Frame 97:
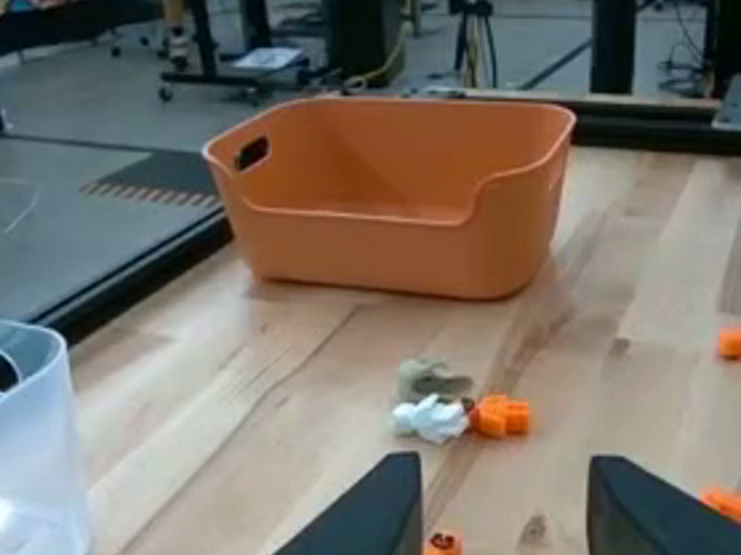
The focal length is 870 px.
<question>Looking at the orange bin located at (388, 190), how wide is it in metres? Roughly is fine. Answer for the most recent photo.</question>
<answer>0.19</answer>
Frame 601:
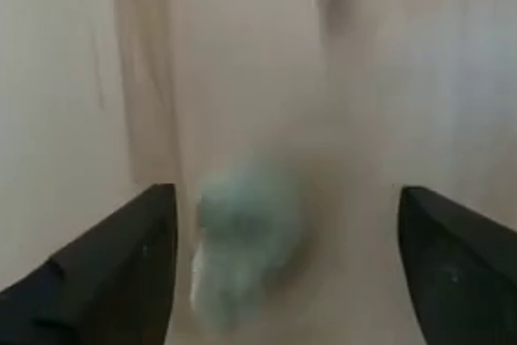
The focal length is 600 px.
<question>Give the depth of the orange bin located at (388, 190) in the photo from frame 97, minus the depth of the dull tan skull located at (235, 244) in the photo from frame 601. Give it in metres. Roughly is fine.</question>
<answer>0.47</answer>
